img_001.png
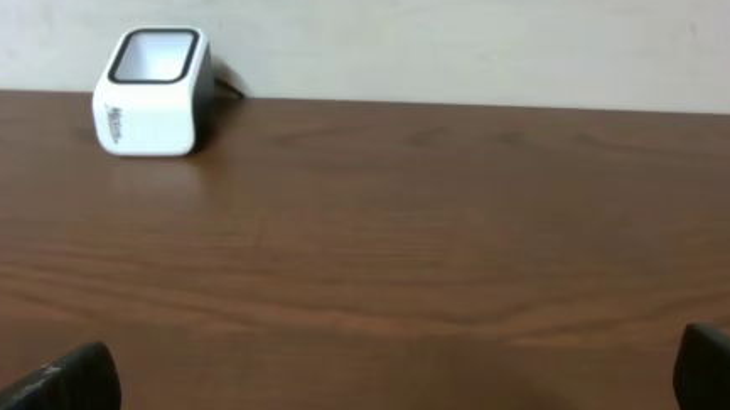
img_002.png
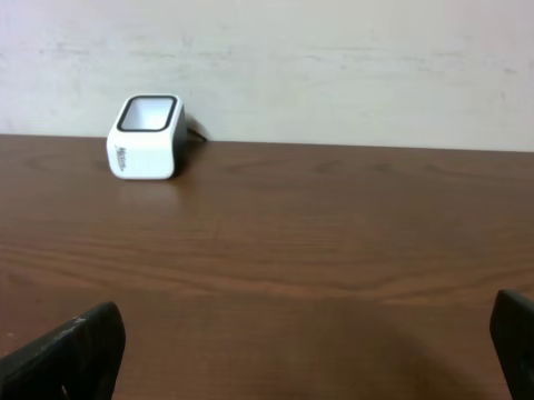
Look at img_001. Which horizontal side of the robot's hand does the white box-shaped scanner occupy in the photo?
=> left
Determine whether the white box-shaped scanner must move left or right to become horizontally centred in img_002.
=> right
